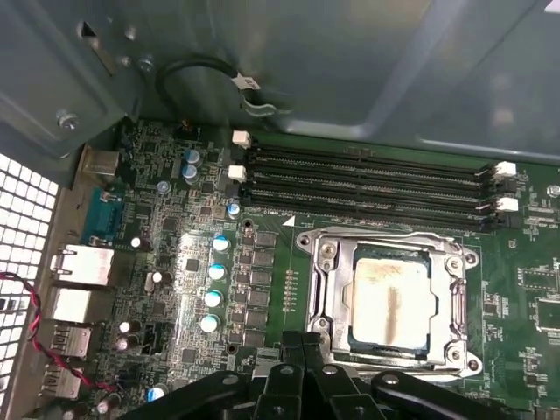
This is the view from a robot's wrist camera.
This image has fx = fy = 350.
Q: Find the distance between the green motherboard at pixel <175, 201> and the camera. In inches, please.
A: 7.7 in.
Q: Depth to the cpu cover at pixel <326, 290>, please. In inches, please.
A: 7.1 in.
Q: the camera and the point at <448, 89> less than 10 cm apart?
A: No.
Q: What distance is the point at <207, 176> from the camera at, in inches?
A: 7.8 in.
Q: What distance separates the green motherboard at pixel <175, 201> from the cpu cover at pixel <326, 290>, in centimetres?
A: 9.6 cm.
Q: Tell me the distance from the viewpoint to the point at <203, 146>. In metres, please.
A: 0.203 m.
